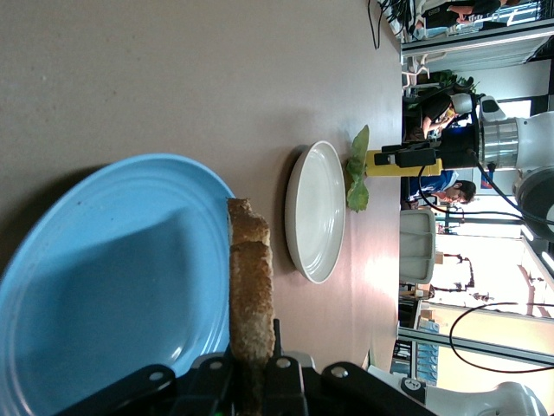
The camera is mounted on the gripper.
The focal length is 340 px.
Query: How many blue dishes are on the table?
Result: There is one blue dish on the table.
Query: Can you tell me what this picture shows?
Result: In a sideways view, a black gripper holds a browned piece of what looks like bread over a table with dishes and some green leaves, while another robot arm and people appear in the background.
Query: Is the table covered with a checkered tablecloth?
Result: No, the tabletop is bare and plain.
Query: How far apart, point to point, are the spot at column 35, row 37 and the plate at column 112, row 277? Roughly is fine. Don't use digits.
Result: Thirteen centimetres.
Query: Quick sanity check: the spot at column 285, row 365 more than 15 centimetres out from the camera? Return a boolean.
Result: False
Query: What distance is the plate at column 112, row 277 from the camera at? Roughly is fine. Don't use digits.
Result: Twenty centimetres.
